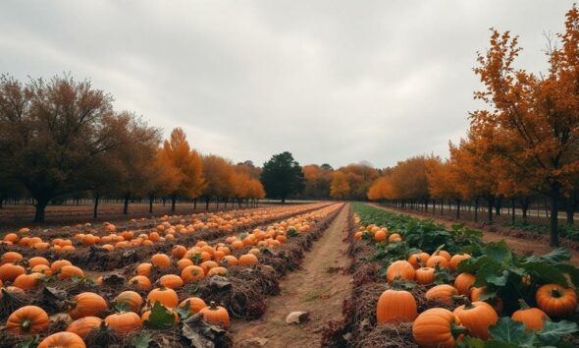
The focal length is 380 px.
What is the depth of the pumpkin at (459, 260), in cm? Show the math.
Opposite edges: (451, 268), (468, 254)
Physical size ≈ 37.8 cm
Size in the image = √((468 − 451)² + (268 − 254)²) = 22 px
Depth = focal length × physical size ÷ size in the image = 380 × 37.8 ÷ 22 = 652.9 cm
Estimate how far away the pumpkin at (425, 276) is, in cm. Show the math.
Opposite edges: (415, 276), (434, 276)
Physical size ≈ 30.0 cm
Size in the image = 434 − 415 = 19 px
Depth = focal length × physical size ÷ size in the image = 380 × 30.0 ÷ 19 = 600.0 cm
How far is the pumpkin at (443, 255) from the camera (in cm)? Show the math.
Opposite edges: (433, 253), (450, 258)
Physical size ≈ 33.5 cm
Size in the image = √((450 − 433)² + (258 − 253)²) = 18 px
Depth = focal length × physical size ÷ size in the image = 380 × 33.5 ÷ 18 = 707.2 cm
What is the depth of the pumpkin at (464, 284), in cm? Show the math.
Opposite edges: (468, 273), (460, 294)
Physical size ≈ 30.0 cm
Size in the image = √((468 − 460)² + (294 − 273)²) = 22 px
Depth = focal length × physical size ÷ size in the image = 380 × 30.0 ÷ 22 = 518.2 cm
